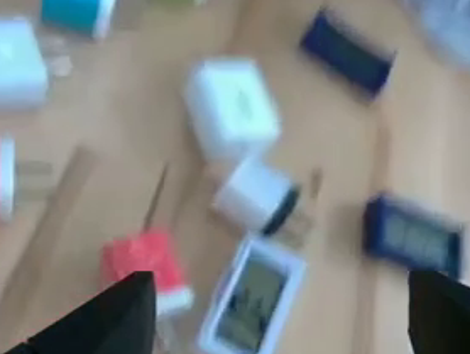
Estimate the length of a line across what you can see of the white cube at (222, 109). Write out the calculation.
Real span ≈ 4.4 cm
Edge pixels: (192, 119), (271, 95)
Span in the image = sqrt((271 - 192)^2 + (119 - 95)^2) = 83 px
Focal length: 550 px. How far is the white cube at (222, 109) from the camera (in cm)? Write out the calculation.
Depth = focal length * real span / span in the image = 550 * 4.4 / 83 = 29.2 cm
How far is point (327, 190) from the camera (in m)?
0.322
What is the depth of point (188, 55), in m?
0.322
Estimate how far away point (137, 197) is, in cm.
26.9
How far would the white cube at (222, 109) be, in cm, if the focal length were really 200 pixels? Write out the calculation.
Depth = focal length * real span / span in the image = 200 * 4.4 / 83 = 10.6 cm
